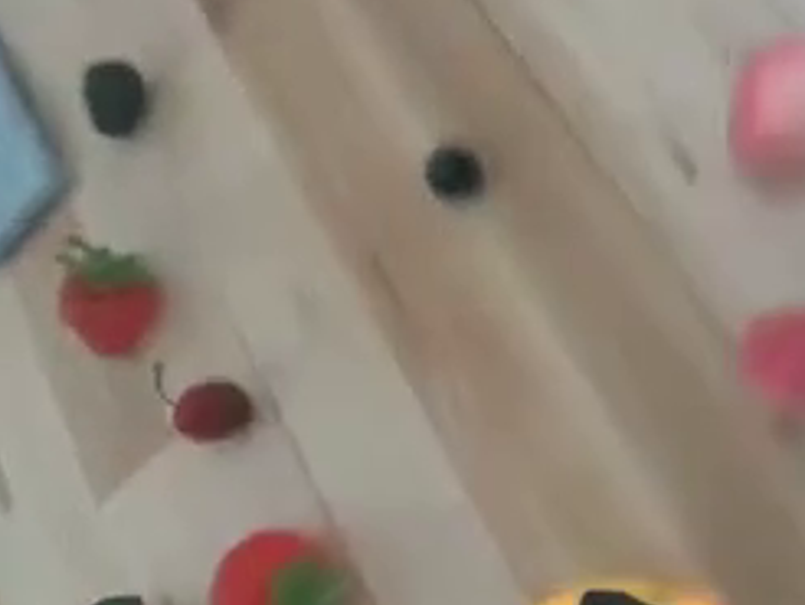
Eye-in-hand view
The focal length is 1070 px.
### Where should a highlight box go to cover the red strawberry at 109,282, right or left?
left

### Suppose another picture is butted against this photo's right edge. Is the red strawberry at 109,282 nearer that shared border than the opposite edge?
no

